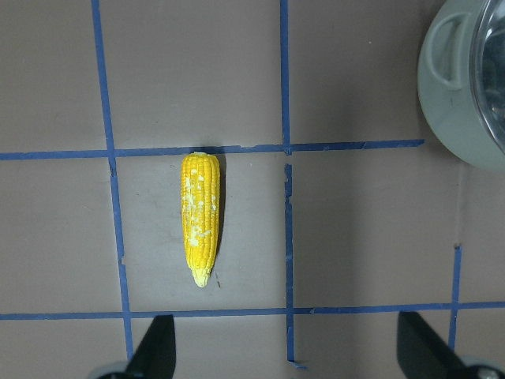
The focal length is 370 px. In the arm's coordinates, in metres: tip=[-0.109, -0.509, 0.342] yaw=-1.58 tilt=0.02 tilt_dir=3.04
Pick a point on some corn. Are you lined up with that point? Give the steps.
Corn: pixel (201, 217)
Going straight down, the gripper lands at: (265, 199)
Gap right in the image ≈ -0.082 m
Gap up in the image ≈ -0.014 m
Image right, in the arm's axes = (cos(yaw), sin(yaw)) = (cos(-1.58), sin(-1.58)) = (-0.009, -1.000)
Image up, in the arm's axes = (-sin(yaw), cos(yaw)) = (1.000, -0.009)
Move = gap right × image right + gap up × image up = -0.082 × (-0.009, -1.000) + (-0.014) × (1.000, -0.009) = (-0.013, 0.082) m
Goal = tip + move = (-0.109, -0.509) + (-0.013, 0.082) = (-0.122, -0.427) m
Length of the move = √((-0.013)² + 0.082²) = 0.083 m
Lined up (within 0.02 m)? 0.083 ≥ 0.02, so no
